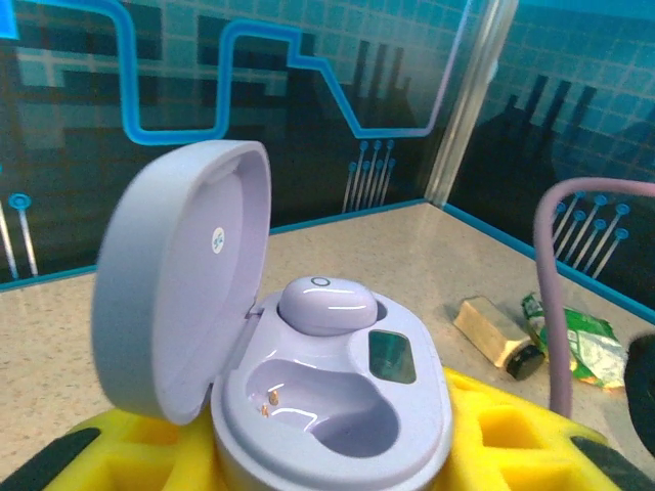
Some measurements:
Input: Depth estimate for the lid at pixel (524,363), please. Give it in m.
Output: approx. 0.429 metres
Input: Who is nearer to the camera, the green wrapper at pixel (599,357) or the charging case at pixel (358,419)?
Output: the charging case
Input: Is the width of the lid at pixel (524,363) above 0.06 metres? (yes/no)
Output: no
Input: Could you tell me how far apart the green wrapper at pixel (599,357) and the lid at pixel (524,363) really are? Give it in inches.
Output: approx. 4.8 inches
